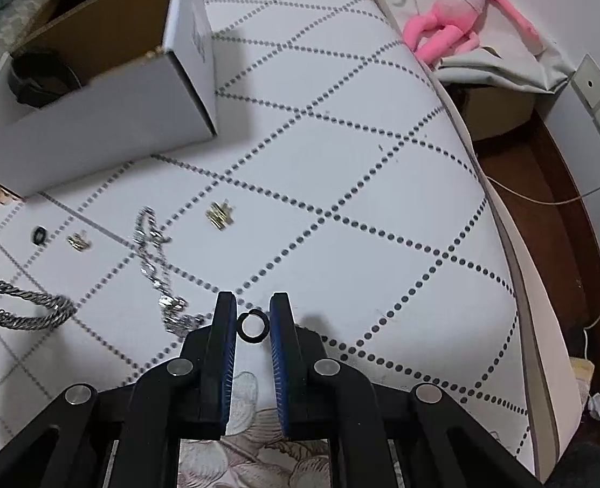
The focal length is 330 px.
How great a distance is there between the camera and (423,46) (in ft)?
1.554

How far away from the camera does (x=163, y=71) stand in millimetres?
131

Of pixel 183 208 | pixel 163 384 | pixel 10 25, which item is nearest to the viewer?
pixel 163 384

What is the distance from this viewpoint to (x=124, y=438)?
52 millimetres

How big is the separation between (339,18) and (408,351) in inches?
9.12

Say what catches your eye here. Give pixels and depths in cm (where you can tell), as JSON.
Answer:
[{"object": "black ring", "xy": [253, 326]}, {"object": "pink plush toy", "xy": [462, 8], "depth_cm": 48.7}, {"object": "white dotted bedspread", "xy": [362, 186], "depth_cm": 17.2}, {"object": "chain", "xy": [30, 310]}]

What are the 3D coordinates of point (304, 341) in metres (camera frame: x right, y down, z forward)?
(0.002, 0.029, 0.096)

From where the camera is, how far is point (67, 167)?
0.177 m

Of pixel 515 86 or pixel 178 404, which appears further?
pixel 515 86

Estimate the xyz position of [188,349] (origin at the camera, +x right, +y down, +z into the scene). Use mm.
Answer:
(-31, 31, 88)

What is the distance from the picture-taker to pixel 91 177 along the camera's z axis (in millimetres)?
192

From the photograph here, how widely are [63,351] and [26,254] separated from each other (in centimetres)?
8.3

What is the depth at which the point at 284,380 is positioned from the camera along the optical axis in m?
0.082

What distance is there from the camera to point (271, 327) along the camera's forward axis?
11.1 cm

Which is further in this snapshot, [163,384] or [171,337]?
[171,337]

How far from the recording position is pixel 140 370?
15.0cm

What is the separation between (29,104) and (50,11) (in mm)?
796

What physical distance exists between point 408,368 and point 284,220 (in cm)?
9.4
